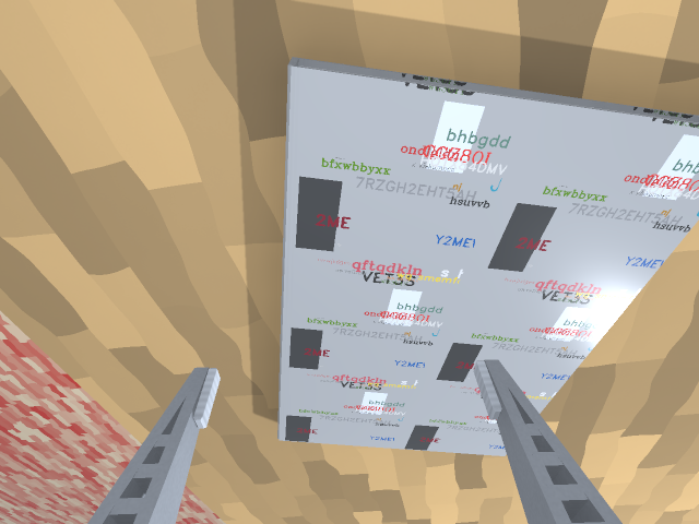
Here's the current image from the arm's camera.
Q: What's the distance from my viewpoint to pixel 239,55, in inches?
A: About 4.7 in.
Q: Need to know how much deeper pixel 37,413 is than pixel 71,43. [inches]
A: About 59.2 in.
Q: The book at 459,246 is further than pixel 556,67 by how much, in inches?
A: About 1.2 in.
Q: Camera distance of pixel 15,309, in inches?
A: About 7.5 in.
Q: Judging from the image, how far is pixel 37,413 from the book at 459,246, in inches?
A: About 82.2 in.
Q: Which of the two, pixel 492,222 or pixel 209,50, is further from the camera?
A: Pixel 492,222.
